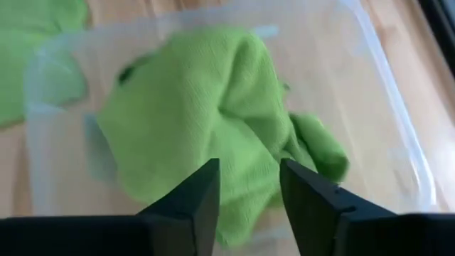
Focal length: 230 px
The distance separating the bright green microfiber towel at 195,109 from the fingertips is 2.0 inches.
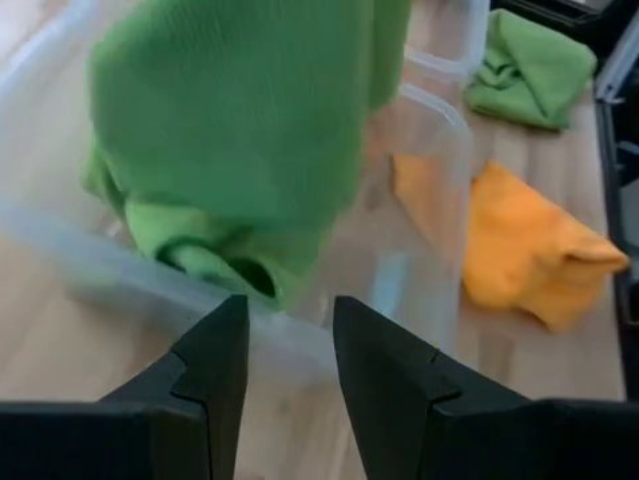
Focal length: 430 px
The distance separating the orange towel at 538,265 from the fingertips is 12.6 inches.
